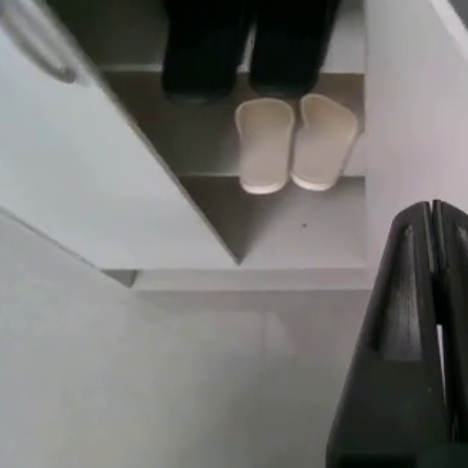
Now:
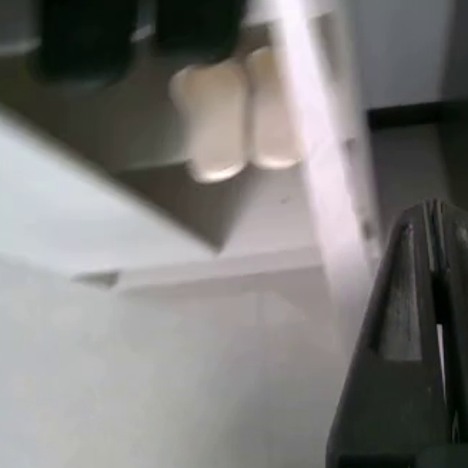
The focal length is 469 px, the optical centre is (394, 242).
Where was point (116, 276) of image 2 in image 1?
[137, 274]
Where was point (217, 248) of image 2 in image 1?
[238, 260]
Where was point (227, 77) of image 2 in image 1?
[283, 113]
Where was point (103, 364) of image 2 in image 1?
[110, 357]
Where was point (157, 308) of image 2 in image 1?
[170, 312]
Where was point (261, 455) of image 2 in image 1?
[246, 462]
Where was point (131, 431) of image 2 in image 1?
[126, 424]
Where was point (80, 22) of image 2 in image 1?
[199, 55]
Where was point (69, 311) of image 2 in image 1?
[86, 305]
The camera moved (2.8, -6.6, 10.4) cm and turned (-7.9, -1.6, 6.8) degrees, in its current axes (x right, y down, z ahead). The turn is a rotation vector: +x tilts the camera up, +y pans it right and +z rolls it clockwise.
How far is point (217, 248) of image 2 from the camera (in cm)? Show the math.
In image 1: (238, 260)
Lens distortion: small
Without the rotation = (238, 260) rotated by (7.9, 1.6, -6.8) degrees = (252, 213)
Shift in x = 252 - 217 = 35 px
Pixels from centre = 252 - 394 = -142 px
Depth = (focal length * move right - pixels from centre * move ahead) / shift = (469 * 2.8 - (-142) * 10.4) / 35 = (1313.2 - (-1476.8)) / 35 = 2790 / 35 = 79.7 cm
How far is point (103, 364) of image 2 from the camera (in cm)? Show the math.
In image 1: (110, 357)
Lens distortion: small
Without the rotation = (110, 357) rotated by (7.9, 1.6, -6.8) degrees = (146, 320)
Shift in y = 320 - 364 = -44 px
Pixels from centre = 320 - 242 = 78 px
Depth = (focal length * move down - pixels from centre * move ahead) / shift = (469 * (-6.6) - 78 * 10.4) / (-44) = (-3095.4 - 811.2) / (-44) = -3906.6 / (-44) = 88.8 cm
